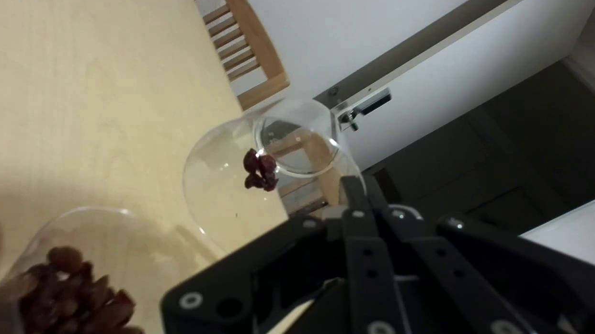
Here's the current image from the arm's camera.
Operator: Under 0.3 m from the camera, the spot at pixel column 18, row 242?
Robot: yes
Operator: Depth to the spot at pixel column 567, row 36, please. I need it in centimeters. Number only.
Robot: 204.0
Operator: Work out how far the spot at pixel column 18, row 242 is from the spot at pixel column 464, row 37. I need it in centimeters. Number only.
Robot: 185.1
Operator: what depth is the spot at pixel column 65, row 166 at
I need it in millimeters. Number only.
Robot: 247
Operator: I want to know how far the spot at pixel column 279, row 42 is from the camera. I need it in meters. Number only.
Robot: 1.454
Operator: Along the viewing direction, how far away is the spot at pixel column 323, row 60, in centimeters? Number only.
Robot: 161.7
